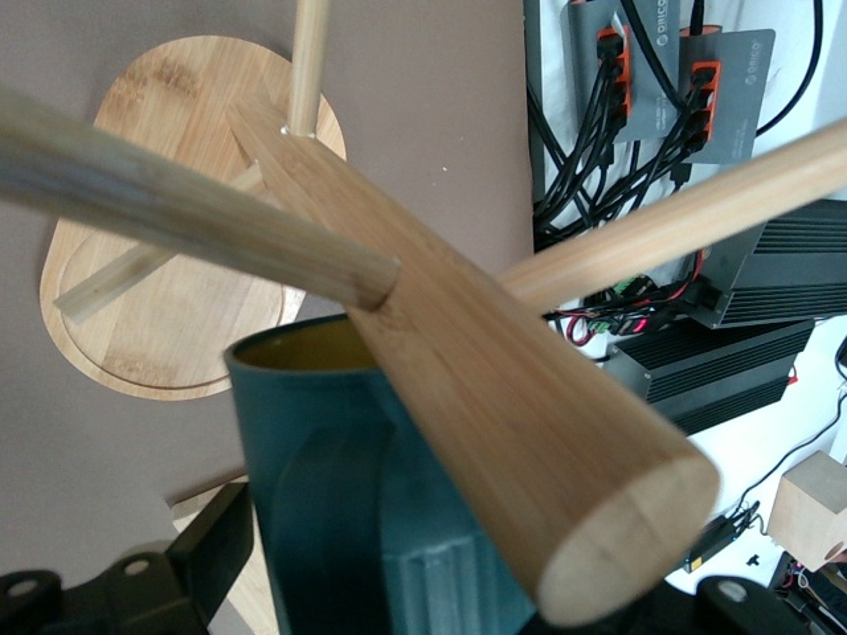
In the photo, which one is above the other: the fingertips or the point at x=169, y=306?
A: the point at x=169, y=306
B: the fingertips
A
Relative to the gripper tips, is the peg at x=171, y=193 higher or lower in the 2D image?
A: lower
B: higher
B
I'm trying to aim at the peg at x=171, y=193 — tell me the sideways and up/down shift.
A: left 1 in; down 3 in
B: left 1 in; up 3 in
B
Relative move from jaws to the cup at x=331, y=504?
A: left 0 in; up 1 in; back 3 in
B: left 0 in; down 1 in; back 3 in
A
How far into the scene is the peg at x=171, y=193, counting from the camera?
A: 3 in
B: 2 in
B
